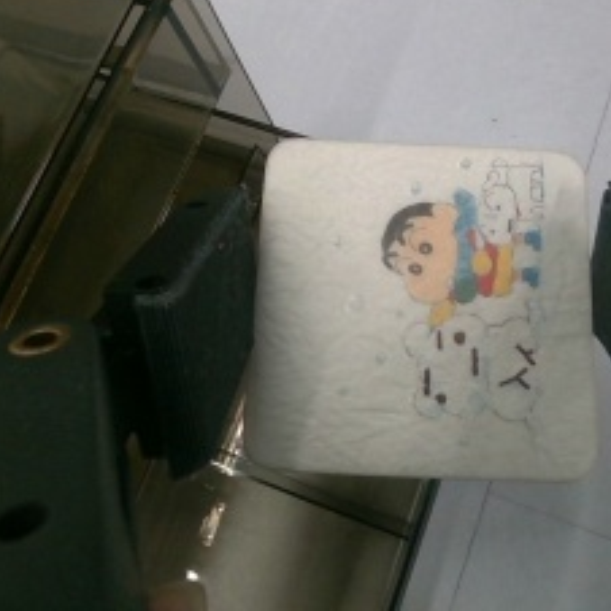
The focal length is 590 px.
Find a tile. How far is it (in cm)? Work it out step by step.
Pixel: (442, 558)
Opposite edges: (422, 538), (466, 553)
Size in the image = sqrt((466 - 422)^2 + (553 - 538)^2) = 46 px
Real size: about 1.0 cm
Depth = focal length * real size / size in the image = 590 * 1.0 / 46 = 12.8 cm
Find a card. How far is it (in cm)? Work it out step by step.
Pixel: (420, 369)
Opposite edges: (259, 304), (591, 318)
Size in the image = sqrt((591 - 259)^2 + (318 - 304)^2) = 332 px
Real size: about 5.1 cm
Depth = focal length * real size / size in the image = 590 * 5.1 / 332 = 9.1 cm
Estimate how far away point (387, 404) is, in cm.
8.5
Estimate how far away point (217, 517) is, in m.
0.141
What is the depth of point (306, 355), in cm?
8.6
